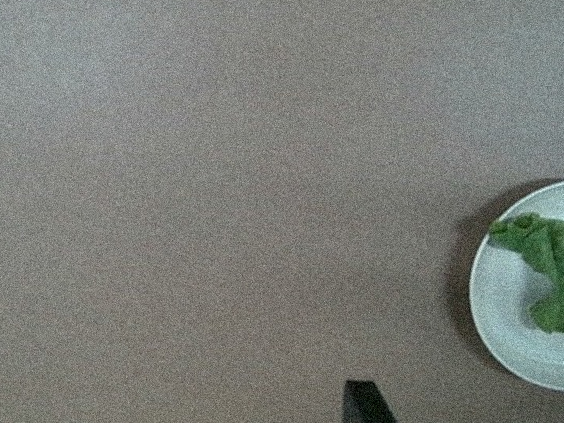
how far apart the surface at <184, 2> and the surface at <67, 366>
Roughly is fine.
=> 15 inches
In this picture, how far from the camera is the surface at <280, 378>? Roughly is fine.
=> 25 inches
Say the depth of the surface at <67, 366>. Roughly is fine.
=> 24 inches
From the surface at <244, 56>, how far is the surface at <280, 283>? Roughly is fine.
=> 9 inches
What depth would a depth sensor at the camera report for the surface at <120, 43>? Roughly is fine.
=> 22 inches
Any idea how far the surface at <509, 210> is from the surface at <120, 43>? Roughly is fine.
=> 15 inches
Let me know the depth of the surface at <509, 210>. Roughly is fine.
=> 23 inches
